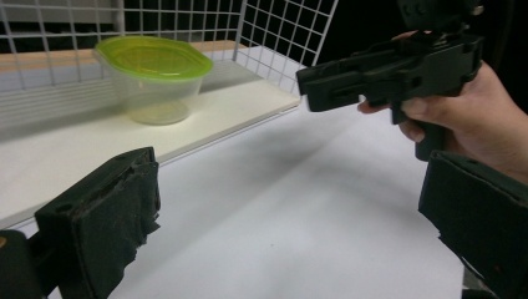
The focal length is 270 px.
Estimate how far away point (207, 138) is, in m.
0.296
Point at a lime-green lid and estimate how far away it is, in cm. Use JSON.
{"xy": [155, 74], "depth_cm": 23.8}
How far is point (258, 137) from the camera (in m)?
0.341
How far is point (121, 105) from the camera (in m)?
0.278
